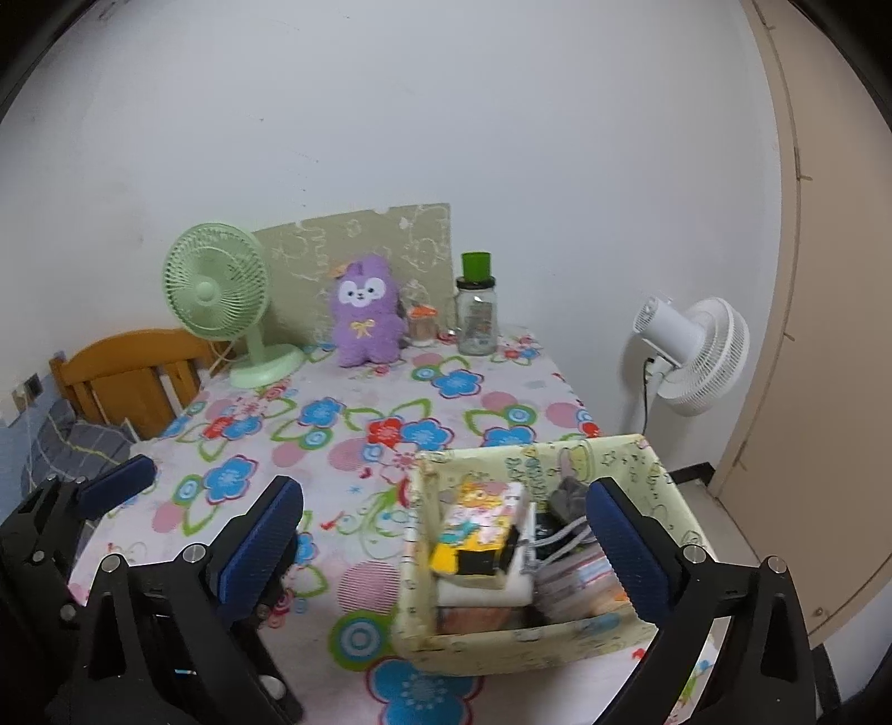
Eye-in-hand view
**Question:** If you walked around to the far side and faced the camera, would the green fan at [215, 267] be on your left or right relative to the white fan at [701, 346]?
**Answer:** right

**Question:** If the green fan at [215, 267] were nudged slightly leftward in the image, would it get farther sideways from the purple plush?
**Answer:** yes

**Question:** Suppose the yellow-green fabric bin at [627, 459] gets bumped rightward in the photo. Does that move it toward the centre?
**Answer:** no

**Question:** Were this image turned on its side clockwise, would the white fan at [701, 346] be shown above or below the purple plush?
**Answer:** below

